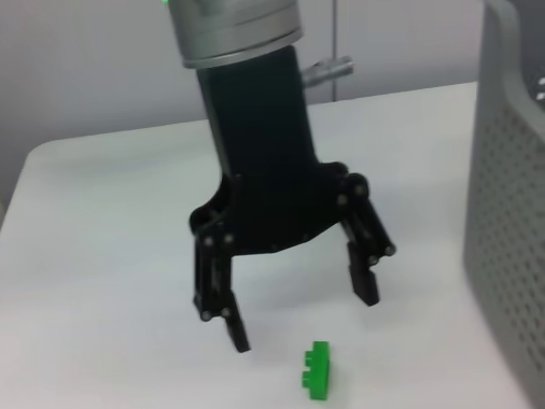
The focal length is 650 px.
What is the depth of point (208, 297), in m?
0.342
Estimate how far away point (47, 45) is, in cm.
65.6
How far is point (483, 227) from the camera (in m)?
0.384
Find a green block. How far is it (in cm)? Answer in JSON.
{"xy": [318, 369], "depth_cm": 37.2}
